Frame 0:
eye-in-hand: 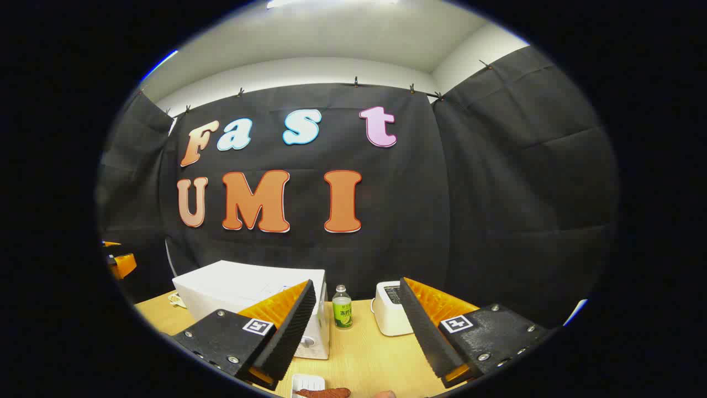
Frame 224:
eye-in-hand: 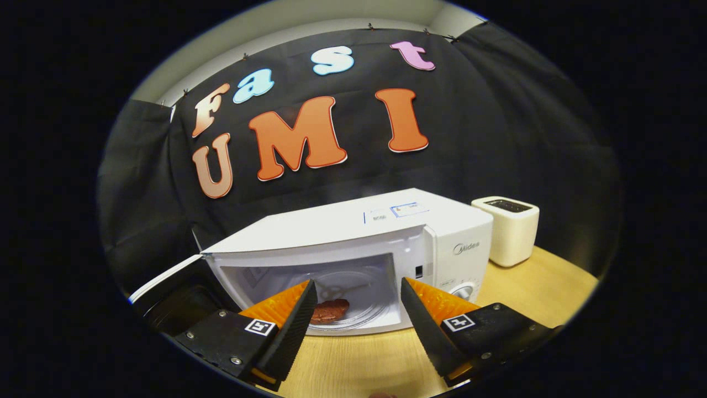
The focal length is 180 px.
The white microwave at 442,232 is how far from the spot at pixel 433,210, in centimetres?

8.5

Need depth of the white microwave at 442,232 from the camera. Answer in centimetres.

15.9

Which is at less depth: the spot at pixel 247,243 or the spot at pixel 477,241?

spot at pixel 477,241

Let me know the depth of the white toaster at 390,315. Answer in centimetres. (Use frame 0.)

40.4

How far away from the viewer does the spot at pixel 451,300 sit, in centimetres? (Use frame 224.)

9.1

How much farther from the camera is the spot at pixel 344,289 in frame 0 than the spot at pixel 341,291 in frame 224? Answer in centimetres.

13.0

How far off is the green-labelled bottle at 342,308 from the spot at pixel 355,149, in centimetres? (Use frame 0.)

76.6

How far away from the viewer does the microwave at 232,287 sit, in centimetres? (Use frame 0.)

32.4

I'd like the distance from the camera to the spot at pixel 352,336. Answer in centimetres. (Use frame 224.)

25.1

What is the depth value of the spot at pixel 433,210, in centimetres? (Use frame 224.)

23.6

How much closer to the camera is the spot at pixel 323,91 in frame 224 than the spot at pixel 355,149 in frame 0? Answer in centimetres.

26.4

